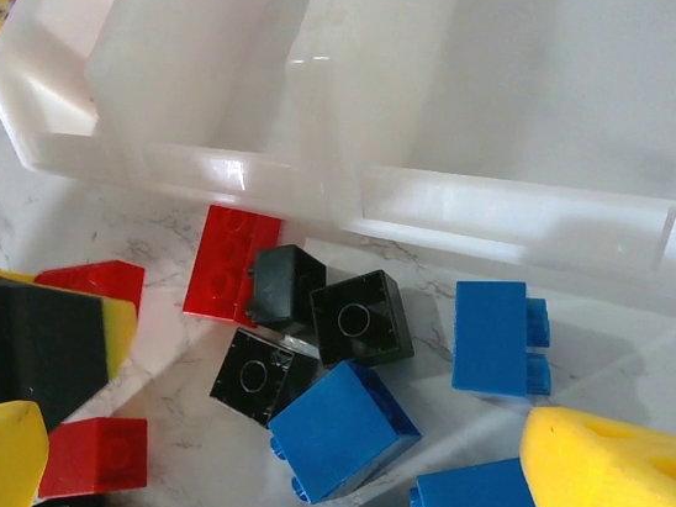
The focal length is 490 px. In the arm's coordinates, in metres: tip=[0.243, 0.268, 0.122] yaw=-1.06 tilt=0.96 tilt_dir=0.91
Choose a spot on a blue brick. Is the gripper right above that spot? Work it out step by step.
Blue brick: at (485, 498)
Where the gripper would land: (413, 444)
Offset right in the image ≈ 0.022 m
Offset up in the image ≈ -0.016 m
Image right, in the arm's axes = (cos(yaw), sin(yaw)) = (cos(-1.06), sin(-1.06)) = (0.489, -0.872)
Image up, in the arm's axes = (-sin(yaw), cos(yaw)) = (0.872, 0.489)
Move = offset right * image right + offset up * image up = 0.022 * (0.489, -0.872) + (-0.016) * (0.872, 0.489) = (-0.003, -0.027) m
New position = tip + move = (0.243, 0.268) + (-0.003, -0.027) = (0.240, 0.241) m
Length of the move = sqrt((-0.003)^2 + (-0.027)^2) = 0.027 m
Lined up (within 0.02 m)? 0.027 >= 0.02, so no
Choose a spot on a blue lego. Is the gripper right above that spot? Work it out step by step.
Blue lego: at (346, 429)
Where the gripper would land: (413, 444)
Offset right in the image ≈ -0.020 m
Offset up in the image ≈ 0.004 m
Image right, in the arm's axes = (cos(yaw), sin(yaw)) = (cos(-1.06), sin(-1.06)) = (0.489, -0.872)
Image up, in the arm's axes = (-sin(yaw), cos(yaw)) = (0.872, 0.489)
Move = offset right * image right + offset up * image up = -0.020 * (0.489, -0.872) + 0.004 * (0.872, 0.489) = (-0.006, 0.019) m
New position = tip + move = (0.243, 0.268) + (-0.006, 0.019) = (0.237, 0.287) m
Length of the move = sqrt((-0.006)^2 + 0.019^2) = 0.01992 m
Lined up (within 0.02 m)? 0.01992 < 0.02, so yes
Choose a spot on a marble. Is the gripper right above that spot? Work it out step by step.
Marble: at (14, 217)
Where the gripper would land: (413, 444)
Offset right in the image ≈ -0.295 m
Offset up in the image ≈ 0.165 m
Image right, in the arm's axes = (cos(yaw), sin(yaw)) = (cos(-1.06), sin(-1.06)) = (0.489, -0.872)
Image up, in the arm's axes = (-sin(yaw), cos(yaw)) = (0.872, 0.489)
Move = offset right * image right + offset up * image up = -0.295 * (0.489, -0.872) + 0.165 * (0.872, 0.489) = (0.000, 0.338) m
New position = tip + move = (0.243, 0.268) + (0.000, 0.338) = (0.243, 0.606) m
Length of the move = sqrt(0.000^2 + 0.338^2) = 0.338 m
Lined up (within 0.02 m)? 0.338 >= 0.02, so no
